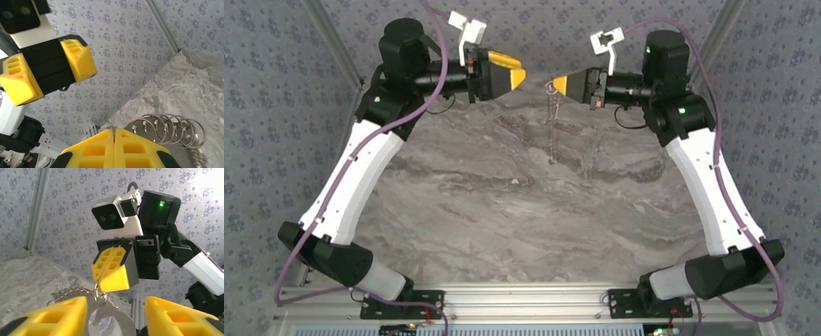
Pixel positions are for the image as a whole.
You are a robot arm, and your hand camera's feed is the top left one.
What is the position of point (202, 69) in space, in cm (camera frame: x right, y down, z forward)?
(42.0, -6.7, 63.2)

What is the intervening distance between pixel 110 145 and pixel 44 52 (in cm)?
16.0

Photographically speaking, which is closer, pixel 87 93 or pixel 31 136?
pixel 31 136

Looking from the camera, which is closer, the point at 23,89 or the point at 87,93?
the point at 23,89

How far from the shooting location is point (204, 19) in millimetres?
565

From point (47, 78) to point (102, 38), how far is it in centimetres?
58.8

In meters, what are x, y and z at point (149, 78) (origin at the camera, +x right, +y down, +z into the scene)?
(0.248, -0.035, 0.911)

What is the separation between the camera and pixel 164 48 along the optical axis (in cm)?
86.2

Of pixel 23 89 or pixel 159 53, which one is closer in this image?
pixel 23 89

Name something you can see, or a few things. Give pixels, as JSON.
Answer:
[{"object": "keyring", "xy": [141, 125]}]

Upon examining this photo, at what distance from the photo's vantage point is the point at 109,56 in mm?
772

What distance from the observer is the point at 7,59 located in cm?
14.8

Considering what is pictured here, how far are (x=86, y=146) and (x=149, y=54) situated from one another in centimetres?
84.2

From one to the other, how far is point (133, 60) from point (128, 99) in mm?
265

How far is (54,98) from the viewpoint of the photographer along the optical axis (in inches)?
29.70

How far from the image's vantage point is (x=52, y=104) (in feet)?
2.500

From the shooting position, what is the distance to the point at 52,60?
187mm

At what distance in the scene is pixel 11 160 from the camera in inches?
45.76
